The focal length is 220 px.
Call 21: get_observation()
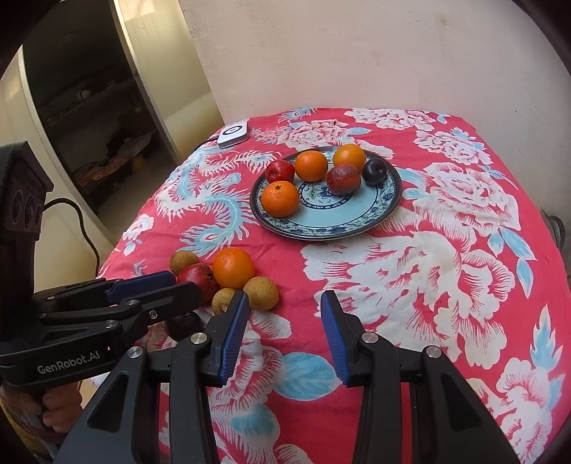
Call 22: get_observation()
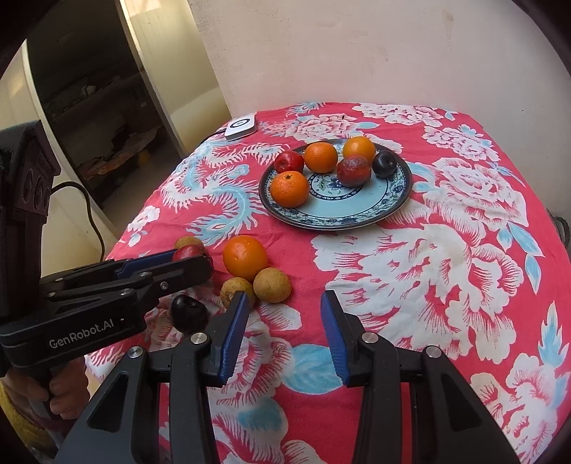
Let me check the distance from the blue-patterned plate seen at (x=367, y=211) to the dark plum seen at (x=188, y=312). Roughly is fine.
155 millimeters
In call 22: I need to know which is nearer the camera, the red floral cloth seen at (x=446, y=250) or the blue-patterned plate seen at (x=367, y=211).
The red floral cloth
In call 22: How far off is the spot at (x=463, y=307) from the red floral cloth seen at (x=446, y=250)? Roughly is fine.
46 millimeters
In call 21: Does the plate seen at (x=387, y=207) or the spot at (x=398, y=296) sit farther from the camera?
The plate seen at (x=387, y=207)
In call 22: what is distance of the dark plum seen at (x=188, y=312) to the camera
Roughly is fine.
130 millimeters
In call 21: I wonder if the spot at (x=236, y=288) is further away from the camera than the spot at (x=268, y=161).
Nope
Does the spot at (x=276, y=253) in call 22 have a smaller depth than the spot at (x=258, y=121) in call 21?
Yep
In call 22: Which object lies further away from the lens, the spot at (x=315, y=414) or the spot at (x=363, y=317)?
The spot at (x=363, y=317)
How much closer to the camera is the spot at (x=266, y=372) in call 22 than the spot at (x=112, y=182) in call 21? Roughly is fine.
1948 millimeters
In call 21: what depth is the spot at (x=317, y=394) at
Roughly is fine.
102 millimeters
